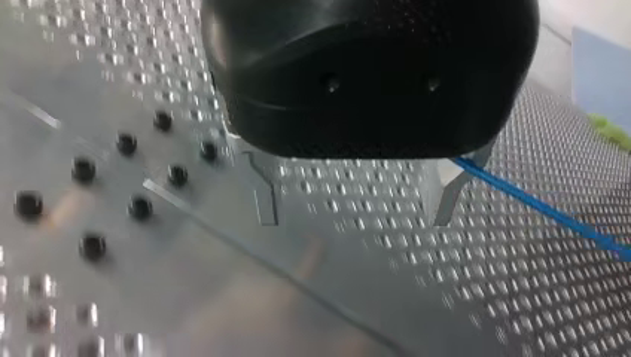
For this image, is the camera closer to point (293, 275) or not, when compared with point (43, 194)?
no
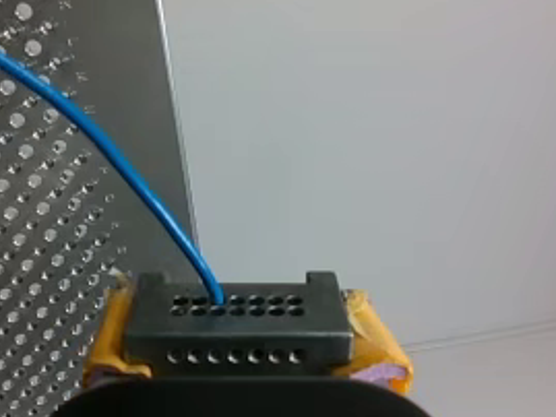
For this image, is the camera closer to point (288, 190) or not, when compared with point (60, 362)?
no
